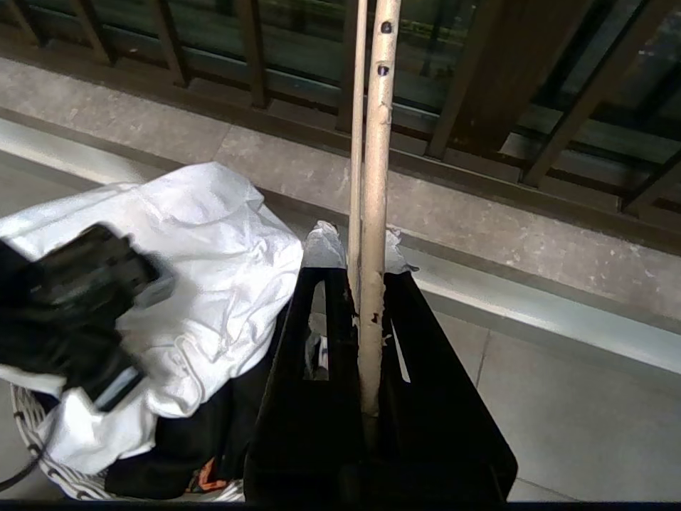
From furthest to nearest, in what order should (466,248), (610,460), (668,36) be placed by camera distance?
(610,460)
(466,248)
(668,36)

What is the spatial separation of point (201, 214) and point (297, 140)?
23.1cm

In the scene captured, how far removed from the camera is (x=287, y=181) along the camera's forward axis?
67.4 centimetres

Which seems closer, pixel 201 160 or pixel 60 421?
pixel 60 421

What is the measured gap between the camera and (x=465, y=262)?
0.659m

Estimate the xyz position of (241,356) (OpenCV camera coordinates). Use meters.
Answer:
(-0.106, 0.107, 0.491)

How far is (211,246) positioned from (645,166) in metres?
0.542

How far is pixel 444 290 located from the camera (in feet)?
2.670

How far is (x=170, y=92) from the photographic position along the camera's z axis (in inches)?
26.95

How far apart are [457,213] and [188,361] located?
1.328 feet

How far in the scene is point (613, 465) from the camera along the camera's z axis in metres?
0.795

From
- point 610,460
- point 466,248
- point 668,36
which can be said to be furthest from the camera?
point 610,460

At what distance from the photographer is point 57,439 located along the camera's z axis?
0.459m

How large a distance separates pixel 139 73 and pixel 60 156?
0.329 m

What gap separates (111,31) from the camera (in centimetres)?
65.5

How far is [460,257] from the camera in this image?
65.1 cm

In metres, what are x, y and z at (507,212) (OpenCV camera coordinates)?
(0.228, -0.060, 0.654)

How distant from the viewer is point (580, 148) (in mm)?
610

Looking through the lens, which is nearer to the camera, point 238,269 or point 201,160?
point 238,269

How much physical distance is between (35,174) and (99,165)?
244mm

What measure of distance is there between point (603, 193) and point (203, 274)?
1.670 ft

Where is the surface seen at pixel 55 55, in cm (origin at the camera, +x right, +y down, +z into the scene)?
(-44.9, -31.4, 69.8)

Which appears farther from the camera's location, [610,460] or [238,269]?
[610,460]
